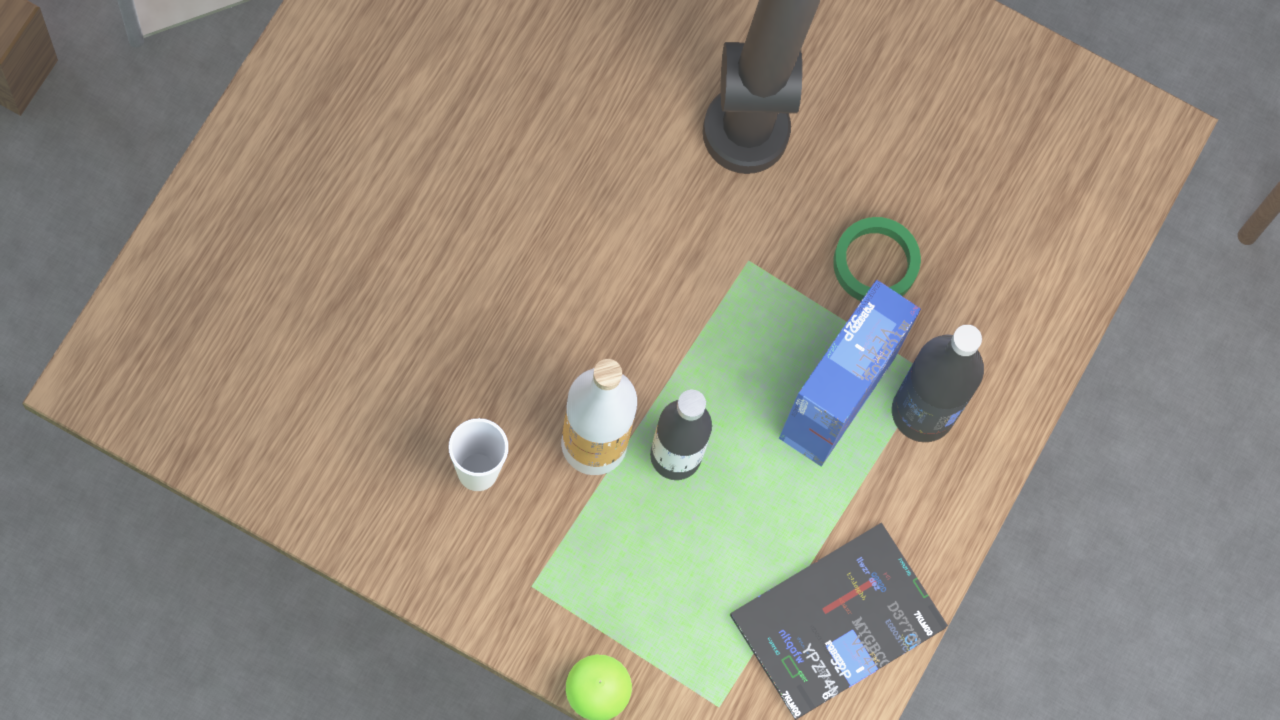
The distance of the book at (838, 621) from the box at (848, 373) is about 0.3 m.
Relative to the camera, the box at (848, 373) sits at a depth of 3.2 m.
The book at (838, 621) lies at roughly 3.3 m from the camera.
In this photo, of the bottle at (598, 419) and point (956, 628), the more distant one is point (956, 628).
The picture puts point (771, 641) at a depth of 3.3 m.
The distance from point (771, 641) to point (956, 628) is 0.8 m.
Looking through the camera, point (171, 456) is about 3.3 m away.
Between point (745, 27) and point (783, 15), the greater distance from the camera belongs to point (745, 27).
